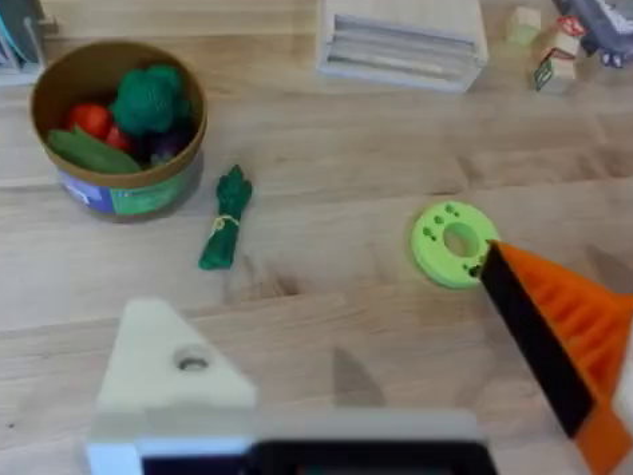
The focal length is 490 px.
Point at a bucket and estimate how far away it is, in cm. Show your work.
Pixel: (135, 196)
Opposite edges: (86, 45), (168, 209)
Size in pixels = sqrt((168 - 86)**2 + (209 - 45)**2) = 183 px
Physical size ~ 15.5 cm
Distance from the camera = focal length * physical size / size in pixels = 490 * 15.5 / 183 = 41.5 cm
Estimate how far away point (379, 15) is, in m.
0.540
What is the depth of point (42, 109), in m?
0.397
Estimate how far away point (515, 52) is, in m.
0.623
